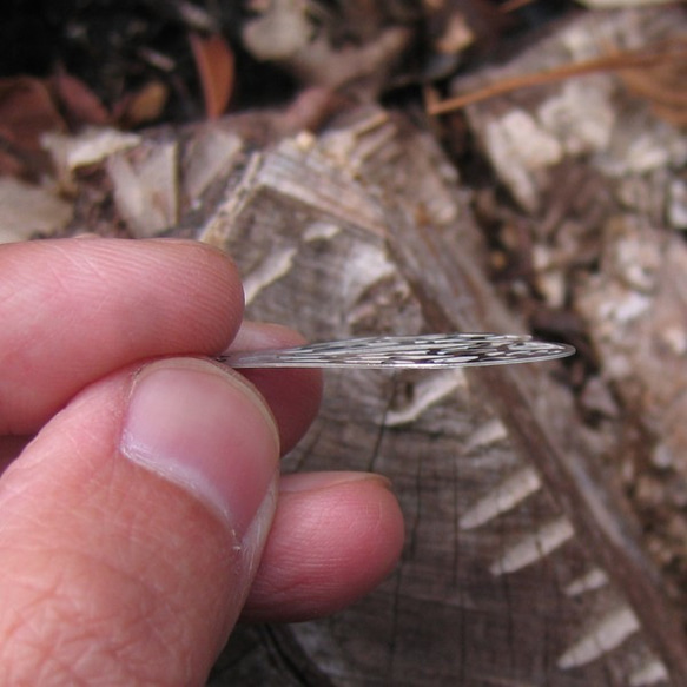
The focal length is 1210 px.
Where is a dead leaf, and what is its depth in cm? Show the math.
Position in the image: (213, 71)
Endpoints: (209, 37), (219, 114)
Span in pixels = √((219 - 209)² + (114 - 37)²) = 78 px
True span ≈ 2.6 cm
Depth = focal length × true span / span in pixels = 1210 × 2.6 / 78 = 40.3 cm
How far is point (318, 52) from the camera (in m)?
0.393
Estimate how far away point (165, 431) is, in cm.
23.2
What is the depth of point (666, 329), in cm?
40.0
